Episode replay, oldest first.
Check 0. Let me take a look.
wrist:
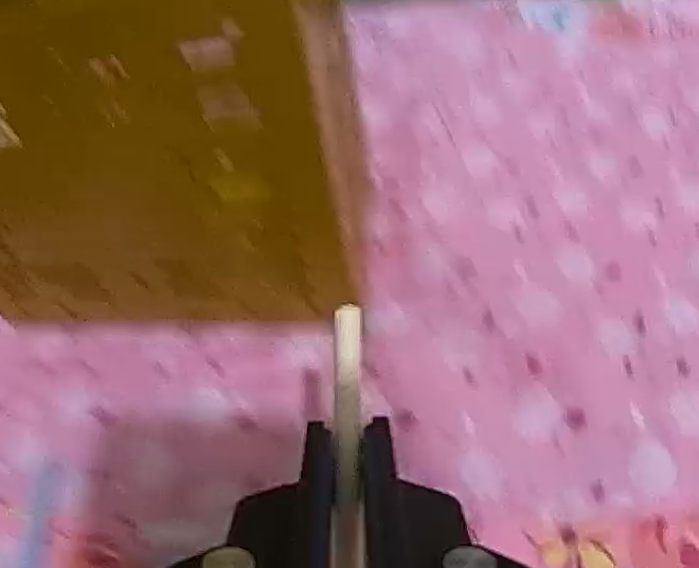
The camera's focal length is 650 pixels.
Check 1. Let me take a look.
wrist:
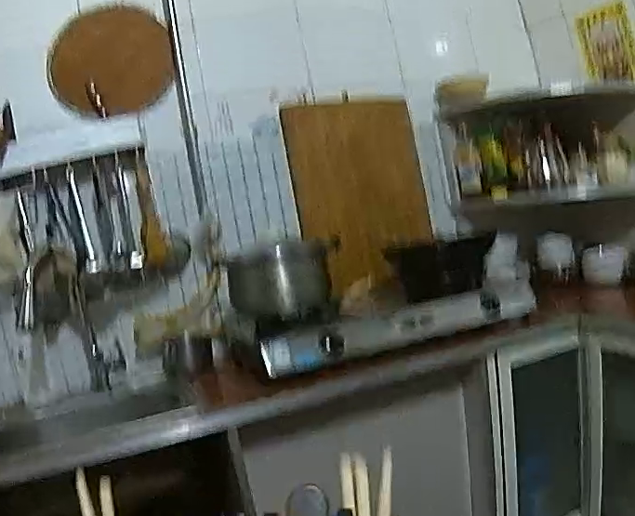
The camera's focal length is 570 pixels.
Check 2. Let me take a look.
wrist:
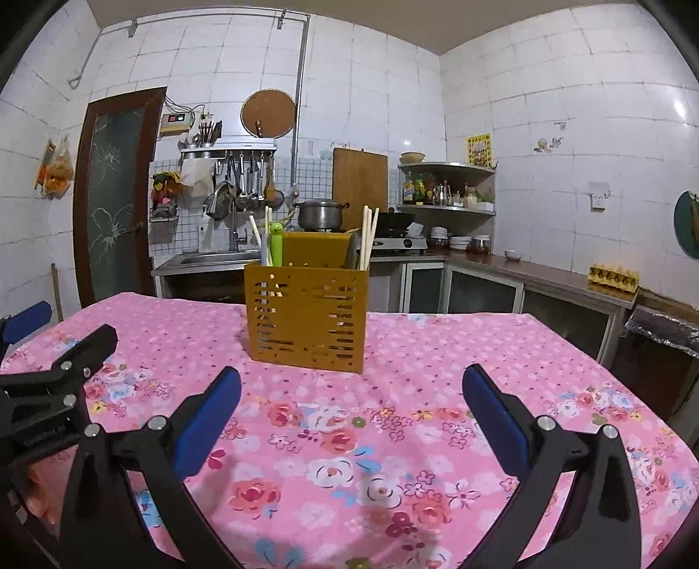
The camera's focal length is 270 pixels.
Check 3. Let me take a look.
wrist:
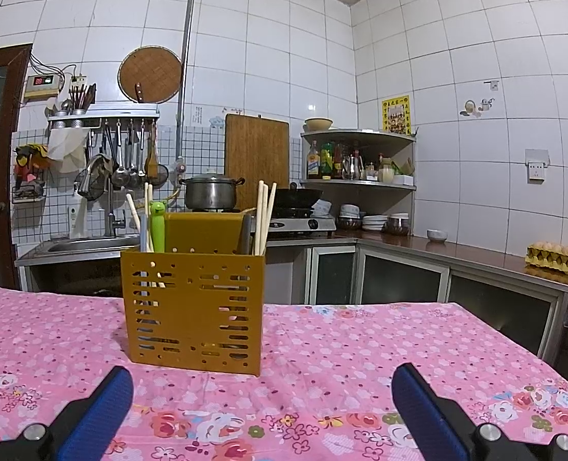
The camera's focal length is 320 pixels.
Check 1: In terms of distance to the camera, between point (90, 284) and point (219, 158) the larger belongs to point (219, 158).
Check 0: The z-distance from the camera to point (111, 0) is 5.2in.
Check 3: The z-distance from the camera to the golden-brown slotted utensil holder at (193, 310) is 12.0in.
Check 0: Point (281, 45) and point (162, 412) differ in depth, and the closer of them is point (281, 45).
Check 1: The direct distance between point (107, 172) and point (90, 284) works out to 12.3in.
